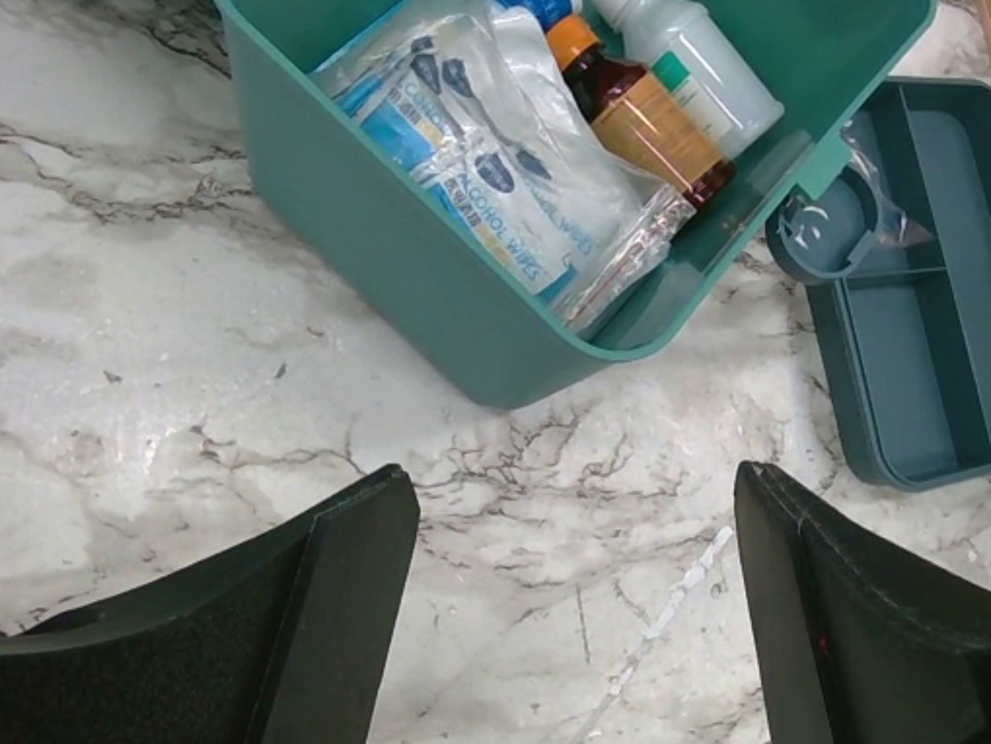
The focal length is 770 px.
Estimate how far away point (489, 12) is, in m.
0.236
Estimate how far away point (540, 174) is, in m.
0.245
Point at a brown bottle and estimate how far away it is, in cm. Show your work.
Position in the image: (639, 121)
Endpoints: (555, 27), (708, 199)
Span in the image = √((708 - 555)² + (199 - 27)²) = 230 px
Actual span ≈ 9.8 cm
Distance from the camera = focal length · actual span / span in the image = 770 · 9.8 / 230 = 32.8 cm
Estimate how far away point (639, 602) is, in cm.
32.6
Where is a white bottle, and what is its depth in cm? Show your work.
Position in the image: (670, 34)
Endpoints: (660, 77), (714, 24)
Span in the image = √((714 - 660)² + (77 - 24)²) = 76 px
Actual span ≈ 3.5 cm
Distance from the camera = focal length · actual span / span in the image = 770 · 3.5 / 76 = 35.5 cm
